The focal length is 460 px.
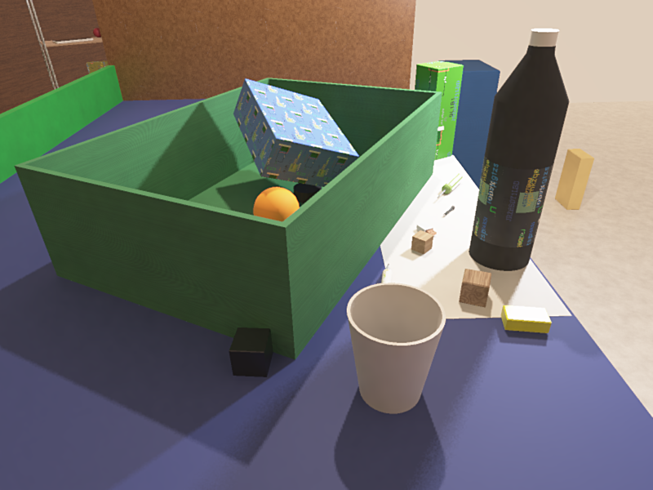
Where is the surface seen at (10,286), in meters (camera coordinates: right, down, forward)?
(-0.449, 0.059, 0.647)

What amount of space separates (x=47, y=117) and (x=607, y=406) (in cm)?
130.1

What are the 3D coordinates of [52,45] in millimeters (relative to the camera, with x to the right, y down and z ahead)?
(-1108, -808, 1842)

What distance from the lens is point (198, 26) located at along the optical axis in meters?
1.486

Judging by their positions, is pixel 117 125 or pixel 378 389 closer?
pixel 378 389

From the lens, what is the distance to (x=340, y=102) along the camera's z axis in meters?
0.980

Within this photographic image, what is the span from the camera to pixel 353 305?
1.438ft

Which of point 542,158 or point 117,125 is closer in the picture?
point 542,158

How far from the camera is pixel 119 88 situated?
157.6cm

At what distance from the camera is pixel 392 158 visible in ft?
2.239

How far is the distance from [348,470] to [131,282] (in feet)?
1.192

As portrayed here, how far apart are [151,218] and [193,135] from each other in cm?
38.7

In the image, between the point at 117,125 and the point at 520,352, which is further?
the point at 117,125

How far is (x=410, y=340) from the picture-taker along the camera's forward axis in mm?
476

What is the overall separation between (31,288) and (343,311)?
1.447 feet

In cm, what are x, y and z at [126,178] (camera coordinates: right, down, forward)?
(-32.2, -10.7, 73.1)

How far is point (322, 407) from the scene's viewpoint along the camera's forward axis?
1.500ft

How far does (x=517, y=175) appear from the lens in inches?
22.98

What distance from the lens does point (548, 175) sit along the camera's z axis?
59.4 centimetres

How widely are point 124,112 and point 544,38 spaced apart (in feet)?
4.319

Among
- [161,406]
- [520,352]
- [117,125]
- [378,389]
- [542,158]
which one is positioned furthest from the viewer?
[117,125]

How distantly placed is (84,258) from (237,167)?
0.446 meters

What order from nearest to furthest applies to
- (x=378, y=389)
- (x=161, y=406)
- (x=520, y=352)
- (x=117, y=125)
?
(x=378, y=389)
(x=161, y=406)
(x=520, y=352)
(x=117, y=125)
